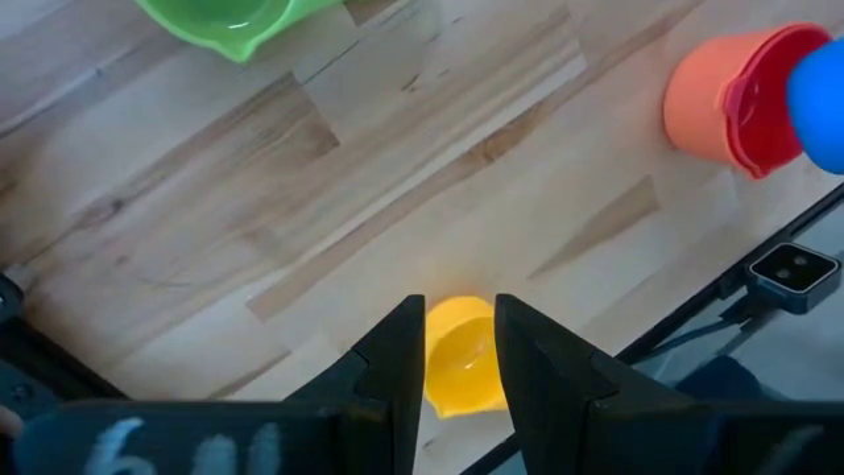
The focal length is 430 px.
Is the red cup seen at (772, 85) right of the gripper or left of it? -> Right.
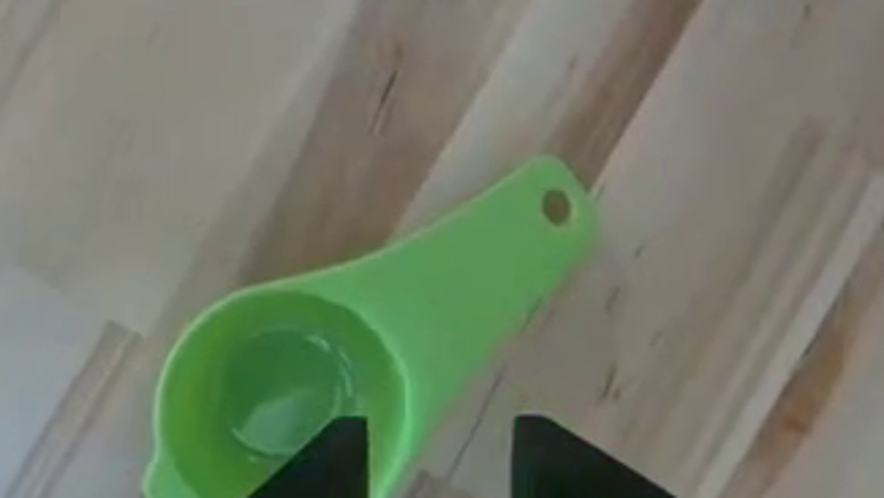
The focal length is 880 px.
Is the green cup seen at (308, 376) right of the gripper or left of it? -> Left.
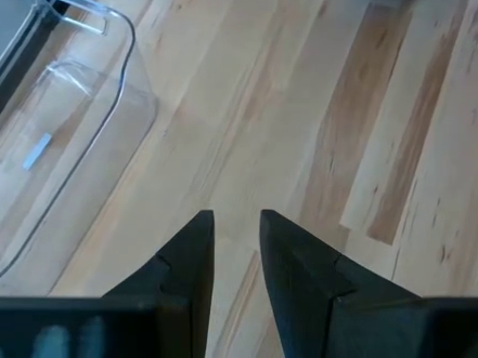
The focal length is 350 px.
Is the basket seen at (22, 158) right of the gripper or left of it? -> Left.
